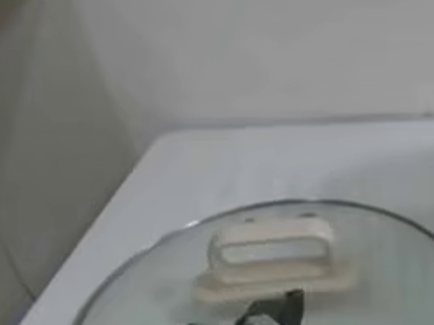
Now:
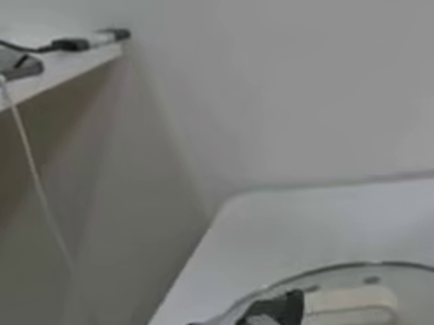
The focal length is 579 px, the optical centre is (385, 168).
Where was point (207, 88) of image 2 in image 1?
[138, 14]
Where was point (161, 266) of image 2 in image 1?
[86, 203]
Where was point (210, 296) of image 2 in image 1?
[137, 230]
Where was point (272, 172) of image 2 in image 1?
[207, 108]
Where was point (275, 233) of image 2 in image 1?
[209, 169]
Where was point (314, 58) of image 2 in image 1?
out of view
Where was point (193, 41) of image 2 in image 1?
out of view
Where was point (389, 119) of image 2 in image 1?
[331, 59]
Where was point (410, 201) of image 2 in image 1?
[349, 143]
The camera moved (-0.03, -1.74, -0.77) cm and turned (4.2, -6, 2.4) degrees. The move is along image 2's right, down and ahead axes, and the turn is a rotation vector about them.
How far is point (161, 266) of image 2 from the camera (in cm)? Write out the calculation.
Same point in image 1: (86, 203)
Lens distortion: small
With the camera's turn undone = (86, 203) rotated by (-4.2, 6, -2.4) degrees = (160, 254)
Disparity in y = 254 - 266 = -12 px
Pixels from centre = 254 - 168 = 86 px
Depth = (focal length × move down - pixels from centre × move ahead) / disparity = (579 × (-1.74) - 86 × (-0.77)) / (-12) = (-1007.46 - (-66.22)) / (-12) = -941.24 / (-12) = 78.4 cm
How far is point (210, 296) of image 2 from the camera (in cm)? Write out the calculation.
Same point in image 1: (137, 230)
Lens distortion: small
With the camera's turn undone = (137, 230) rotated by (-4.2, 6, -2.4) degrees = (207, 279)
Disparity in y = 279 - 296 = -17 px
Pixels from centre = 279 - 168 = 111 px
Depth = (focal length × move down - pixels from centre × move ahead) / disparity = (579 × (-1.74) - 111 × (-0.77)) / (-17) = (-1007.46 - (-85.47)) / (-17) = -921.99 / (-17) = 54.2 cm
